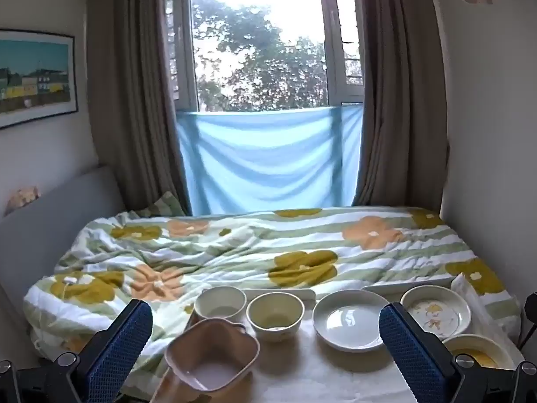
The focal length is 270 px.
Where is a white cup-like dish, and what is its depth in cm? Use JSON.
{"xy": [275, 314], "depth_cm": 57.7}
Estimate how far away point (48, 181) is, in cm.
108.3
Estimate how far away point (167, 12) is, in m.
1.405
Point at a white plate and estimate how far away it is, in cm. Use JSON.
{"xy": [345, 318], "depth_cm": 57.9}
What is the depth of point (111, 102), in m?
1.478
